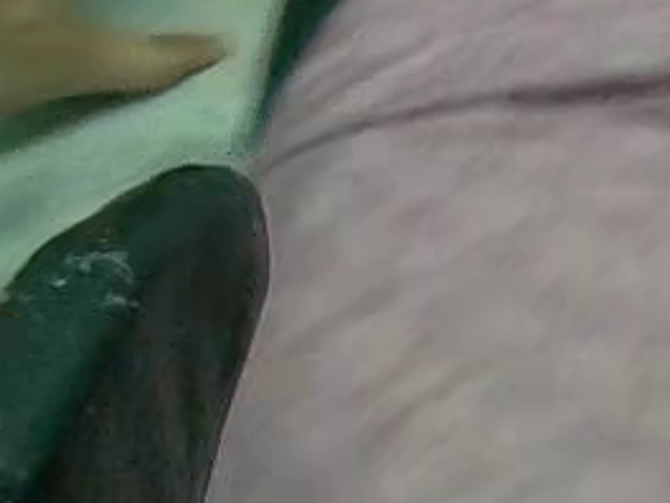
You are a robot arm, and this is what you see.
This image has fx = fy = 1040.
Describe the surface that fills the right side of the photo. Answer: It is a soft-looking, pinkish-grey surface, possibly fabric, with a dark crease near the top.
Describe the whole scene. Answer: This is a blurry close-up dominated by a pinkish-grey, softly wrinkled surface on the right. A dark, rounded shape with a greenish tint and some pale marks rises from the lower left. Behind it, at the upper left, are a pale green area and a tan, pointed shape.
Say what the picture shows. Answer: The picture shows a blurry close view of a dark, rounded shape beside a wrinkled pinkish-grey surface, with a tan pointed shape against pale green at the upper left.
Give me the depth of the spot at pixel (389, 397). Use mm. Just the number. Answer: 232
